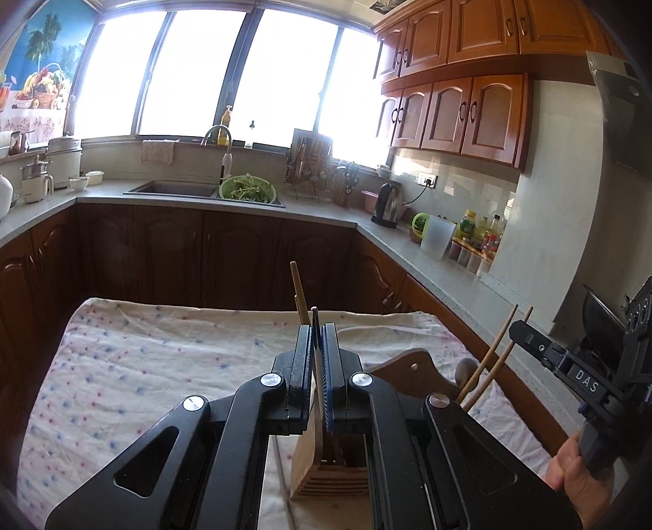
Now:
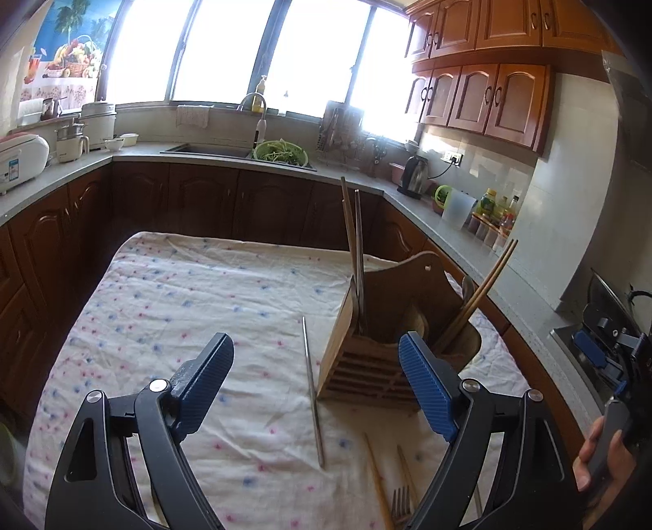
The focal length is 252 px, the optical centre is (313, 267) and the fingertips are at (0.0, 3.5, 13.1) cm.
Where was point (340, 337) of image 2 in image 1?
[306, 462]
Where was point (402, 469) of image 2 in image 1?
out of view
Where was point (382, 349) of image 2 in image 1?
[357, 473]
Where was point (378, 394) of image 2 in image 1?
[359, 494]
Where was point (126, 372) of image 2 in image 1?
[87, 470]
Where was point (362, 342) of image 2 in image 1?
[331, 471]
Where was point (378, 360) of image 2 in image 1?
[353, 479]
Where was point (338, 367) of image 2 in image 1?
[307, 485]
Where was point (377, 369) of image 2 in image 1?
[352, 484]
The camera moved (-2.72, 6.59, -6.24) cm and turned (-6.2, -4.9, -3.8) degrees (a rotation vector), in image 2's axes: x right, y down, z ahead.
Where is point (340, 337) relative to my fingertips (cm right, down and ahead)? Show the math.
Same point in image 1: (306, 462)
Lens distortion: too large to triangulate
Depth ~ 22.9 cm
Right of the camera = (x - centre x) * depth / focal length = (340 - 313) * 22.9 / 252 = 2.5 cm
Down from the camera = (y - centre y) * depth / focal length = (337 - 267) * 22.9 / 252 = 6.4 cm
Offset = (right, down, depth) - fingertips = (2.5, 6.4, 22.9) - (0.0, 3.5, 13.1) = (2.5, 2.9, 9.8) cm
Would the fingertips close on that exact spot? no
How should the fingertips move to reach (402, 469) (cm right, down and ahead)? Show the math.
Same point in image 1: out of view, so can't triangulate
Depth ~ 20.0 cm
Right of the camera ~ 10.0 cm
Down from the camera ~ 22.5 cm
Offset = (right, down, depth) - fingertips = (10.0, 22.5, 20.0) - (0.0, 3.5, 13.1) = (10.0, 19.0, 6.9) cm
Would the fingertips close on that exact spot? no
